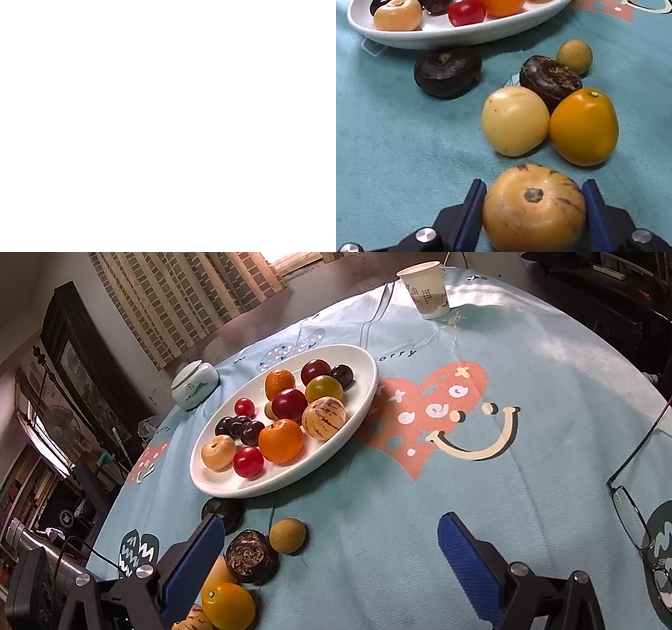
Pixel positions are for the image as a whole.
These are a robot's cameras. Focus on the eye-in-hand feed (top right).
Operator: The pale yellow fruit at (515, 121): how wide? In millimeters, please.
Robot: About 37 mm across.
Operator: Which sits further from the lens, the pale yellow fruit at (515, 121) or the tan striped fruit at (534, 214)?
Robot: The pale yellow fruit lies farther out.
Operator: Calculate the distance from the pale yellow fruit at (515, 121) to the white oval plate at (447, 38). In millimeters, please.
Robot: Roughly 89 mm.
Operator: Where along the depth axis is the white oval plate at (447, 38), counting from the camera? In millimeters, please.
Robot: About 178 mm.
